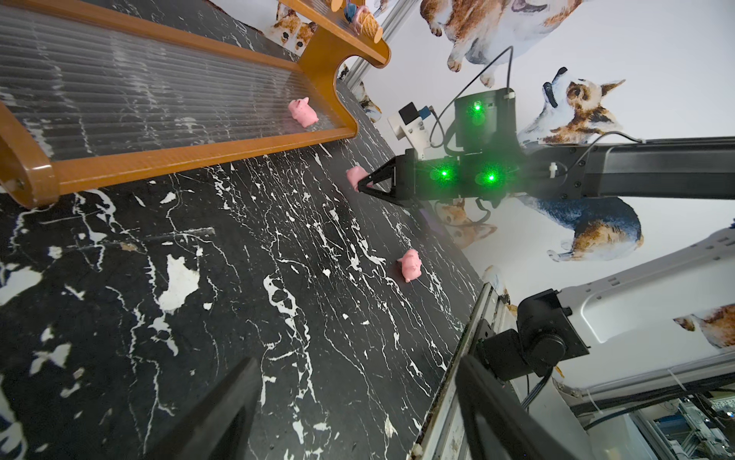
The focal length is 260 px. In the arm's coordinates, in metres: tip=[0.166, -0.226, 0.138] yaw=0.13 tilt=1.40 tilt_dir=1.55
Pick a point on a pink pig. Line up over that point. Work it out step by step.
Pink pig: pixel (302, 112)
Going straight down, the gripper lands at: (218, 442)
Gap right in the image ≈ -0.045 m, ignoring height (the point only appears right of the landing spot because of the viewpoint)
Gap up in the image ≈ 0.375 m
Image right, in the arm's axes = (cos(yaw), sin(yaw)) = (cos(0.13), sin(0.13)) = (0.992, 0.130)
Image up, in the arm's axes = (-sin(yaw), cos(yaw)) = (-0.130, 0.992)
Move = gap right × image right + gap up × image up = -0.045 × (0.992, 0.130) + 0.375 × (-0.130, 0.992) = (-0.093, 0.366) m
New position = tip + move = (0.166, -0.226) + (-0.093, 0.366) = (0.073, 0.140) m
Length of the move = √((-0.093)² + 0.366²) = 0.378 m
Already lined up (within 0.02 m)? 0.378 ≥ 0.02, so no
